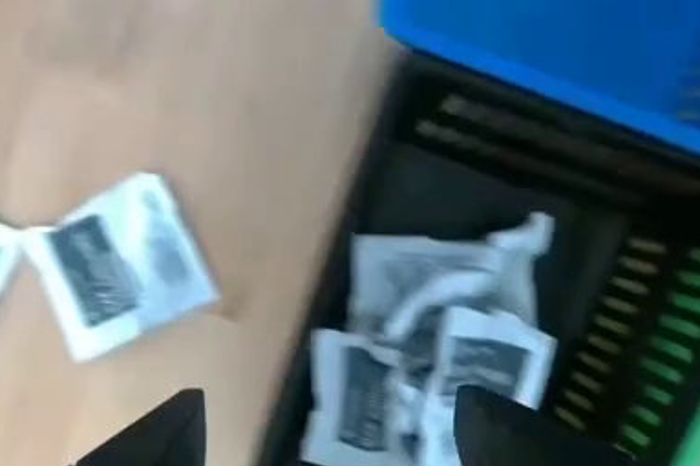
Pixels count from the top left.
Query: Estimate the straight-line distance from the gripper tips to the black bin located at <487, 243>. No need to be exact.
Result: Estimated at 11 cm.
